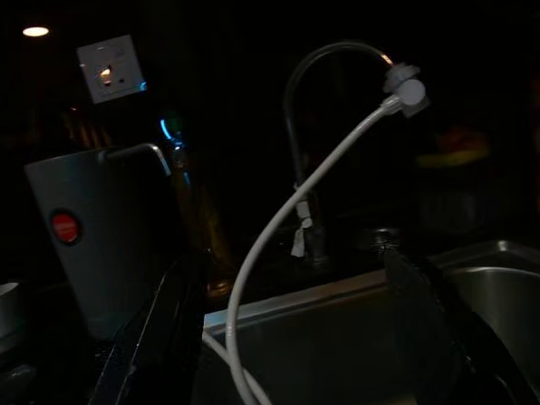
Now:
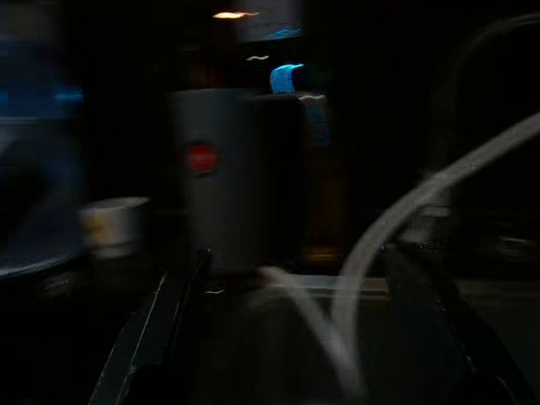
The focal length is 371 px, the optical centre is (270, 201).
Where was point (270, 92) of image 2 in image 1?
[120, 149]
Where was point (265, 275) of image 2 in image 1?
hidden
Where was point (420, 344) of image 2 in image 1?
on the gripper
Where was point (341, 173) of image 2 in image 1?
[214, 208]
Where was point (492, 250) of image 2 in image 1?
[363, 245]
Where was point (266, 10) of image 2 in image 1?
[108, 70]
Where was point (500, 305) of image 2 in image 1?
[378, 292]
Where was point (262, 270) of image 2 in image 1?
hidden
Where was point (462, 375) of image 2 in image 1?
on the gripper
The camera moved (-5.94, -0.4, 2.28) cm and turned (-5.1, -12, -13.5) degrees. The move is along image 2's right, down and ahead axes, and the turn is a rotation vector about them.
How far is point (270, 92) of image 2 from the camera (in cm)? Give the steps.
Same point in image 1: (120, 149)
Lens distortion: small
Corrected for the turn = (120, 149) rotated by (5.1, 12, 13.5) degrees = (221, 95)
Parallax in x = 221 - 270 = -49 px
Pixels from centre = 221 - 270 = -49 px
Depth = (focal length * move right - pixels from centre * move ahead) / parallax = (371 * (-5.94) - (-49) * 2.28) / (-49) = (-2203.74 - (-111.72)) / (-49) = -2092.02 / (-49) = 42.7 cm
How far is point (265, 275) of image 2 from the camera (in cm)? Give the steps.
Same point in image 1: hidden, so can't triangulate
Depth by eye ~ 49.8 cm
